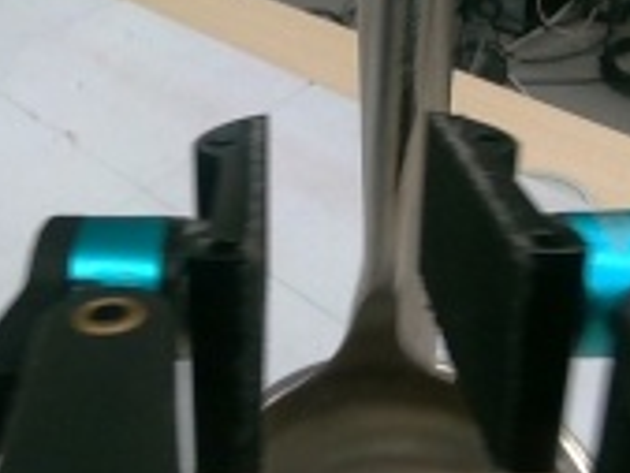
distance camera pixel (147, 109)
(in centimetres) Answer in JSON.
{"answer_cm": 48.0}

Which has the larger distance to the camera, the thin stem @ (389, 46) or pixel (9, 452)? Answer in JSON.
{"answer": "thin stem @ (389, 46)"}

